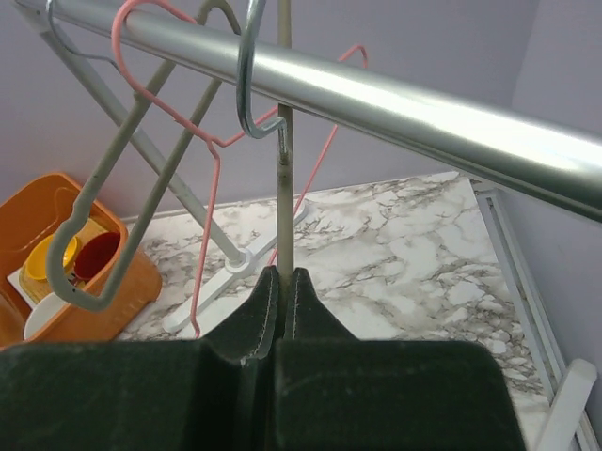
Input: What's the distance from my viewpoint to the rail at 404,99? Answer in a sentence.
Output: From the lens, the rail at 404,99 is about 11.0 centimetres away.
Input: I need to know which is nearer the camera, the point at 370,166 or the point at 577,19. Answer in a sentence.
Output: Of the point at 370,166 and the point at 577,19, the camera is closer to the point at 577,19.
Input: Does the camera see the point at 569,49 from a shorter distance than the point at 58,45?
Output: No
Input: How far do you reckon the rail at 404,99 is from the point at 7,194? Answer in a sentence.
Output: Going straight from the rail at 404,99 to the point at 7,194 covers 106.4 centimetres.
